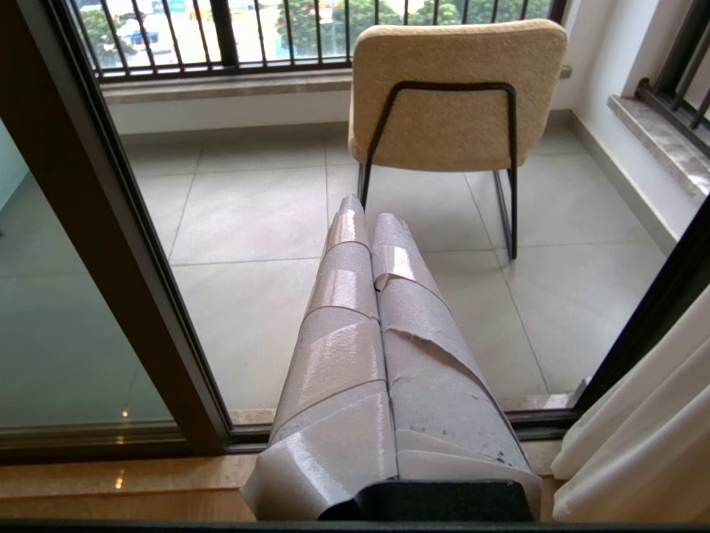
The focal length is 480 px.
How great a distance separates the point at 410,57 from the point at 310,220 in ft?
2.65

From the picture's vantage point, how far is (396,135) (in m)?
1.43

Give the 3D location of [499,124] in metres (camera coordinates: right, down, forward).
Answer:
(0.403, -0.396, 1.379)

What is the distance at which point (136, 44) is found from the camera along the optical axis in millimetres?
2052

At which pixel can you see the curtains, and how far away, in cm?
(705, 414), 68.4 cm

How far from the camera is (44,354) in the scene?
0.88m

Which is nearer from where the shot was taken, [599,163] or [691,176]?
[691,176]

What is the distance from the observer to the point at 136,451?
1.14 m

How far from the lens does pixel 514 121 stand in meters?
1.36

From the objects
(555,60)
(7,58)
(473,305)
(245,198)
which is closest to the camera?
(7,58)

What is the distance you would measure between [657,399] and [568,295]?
0.87 meters

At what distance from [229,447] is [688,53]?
201.5 cm

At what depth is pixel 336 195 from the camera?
6.486 ft

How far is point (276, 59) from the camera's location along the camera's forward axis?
85.72 inches

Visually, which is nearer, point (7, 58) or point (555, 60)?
point (7, 58)

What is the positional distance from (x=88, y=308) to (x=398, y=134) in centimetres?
97.2

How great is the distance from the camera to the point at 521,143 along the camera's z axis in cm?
143.6

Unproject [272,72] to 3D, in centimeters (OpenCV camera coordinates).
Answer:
(-37.6, -88.1, 218.7)
